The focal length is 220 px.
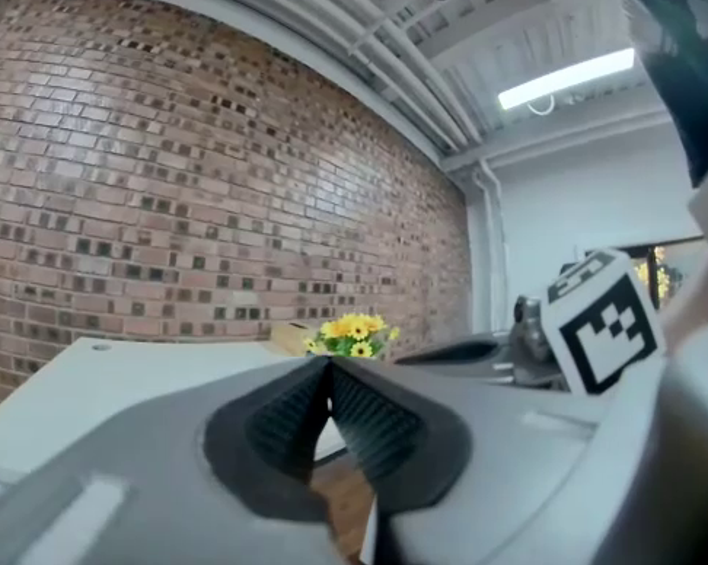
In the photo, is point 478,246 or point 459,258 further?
point 478,246

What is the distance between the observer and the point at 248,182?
74.2cm

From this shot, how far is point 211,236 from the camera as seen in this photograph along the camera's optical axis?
2.162 feet

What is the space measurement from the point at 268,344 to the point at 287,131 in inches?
37.75

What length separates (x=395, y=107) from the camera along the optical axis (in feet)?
5.228

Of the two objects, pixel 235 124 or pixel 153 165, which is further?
pixel 235 124

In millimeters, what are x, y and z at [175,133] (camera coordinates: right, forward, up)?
(-634, 514, 527)

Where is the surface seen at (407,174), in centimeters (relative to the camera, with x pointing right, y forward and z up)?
(44.8, 162.4, 85.3)

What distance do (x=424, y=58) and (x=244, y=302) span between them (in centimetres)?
180.6

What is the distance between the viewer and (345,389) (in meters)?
0.101

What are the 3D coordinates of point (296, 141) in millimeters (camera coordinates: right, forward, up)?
(-263, 894, 676)

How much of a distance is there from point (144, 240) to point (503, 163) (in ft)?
9.510

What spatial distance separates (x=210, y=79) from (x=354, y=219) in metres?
0.994

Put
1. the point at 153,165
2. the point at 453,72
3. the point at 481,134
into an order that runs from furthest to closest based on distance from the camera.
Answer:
1. the point at 481,134
2. the point at 453,72
3. the point at 153,165

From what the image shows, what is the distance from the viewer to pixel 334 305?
107.1 centimetres

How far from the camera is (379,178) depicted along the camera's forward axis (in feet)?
4.431

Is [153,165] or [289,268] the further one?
[289,268]

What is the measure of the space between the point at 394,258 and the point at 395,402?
1.403 m

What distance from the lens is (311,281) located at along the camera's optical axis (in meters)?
0.973

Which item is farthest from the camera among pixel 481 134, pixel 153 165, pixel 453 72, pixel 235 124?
pixel 481 134

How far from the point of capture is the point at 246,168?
0.733m

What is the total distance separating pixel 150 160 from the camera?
0.472 meters

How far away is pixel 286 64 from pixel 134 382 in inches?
59.42
